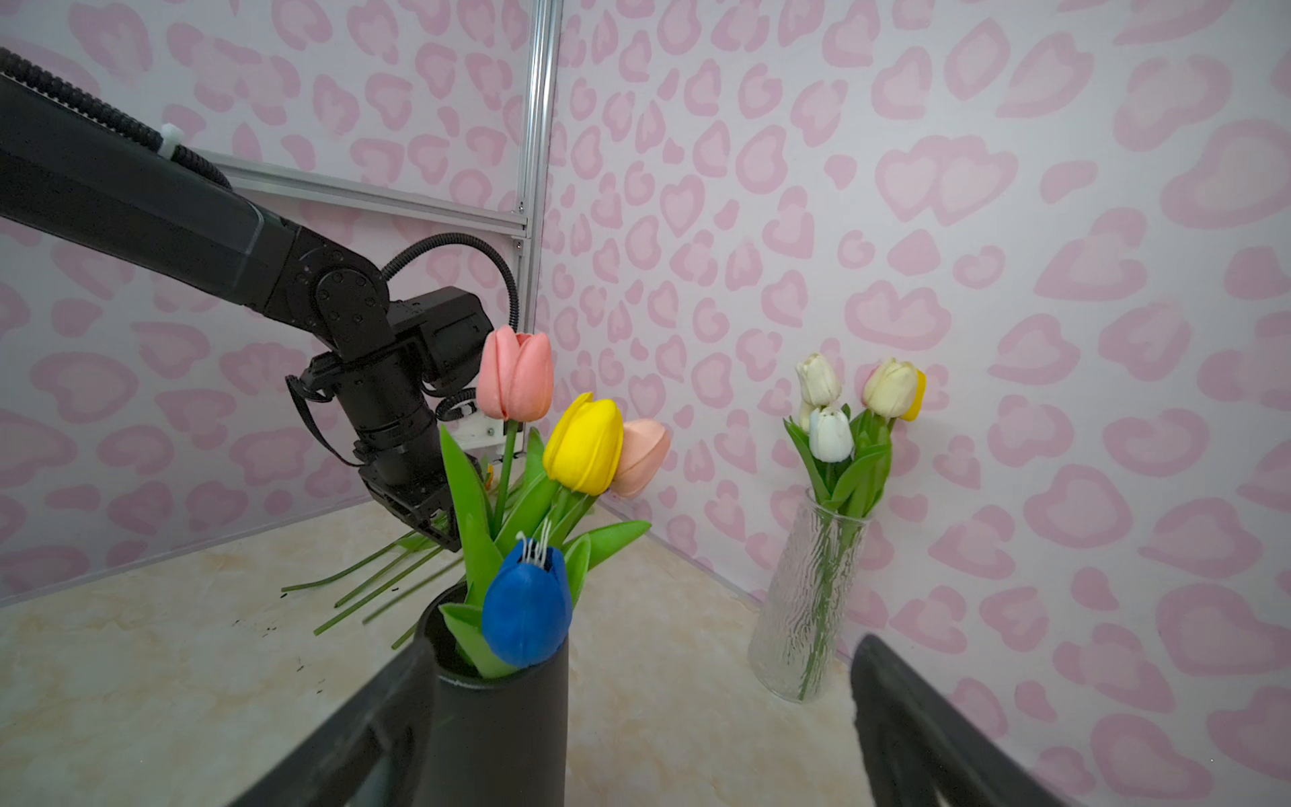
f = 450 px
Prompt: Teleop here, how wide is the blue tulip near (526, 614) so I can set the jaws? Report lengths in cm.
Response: approx. 3.2 cm

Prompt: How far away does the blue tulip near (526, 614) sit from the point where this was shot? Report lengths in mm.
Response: approx. 156 mm

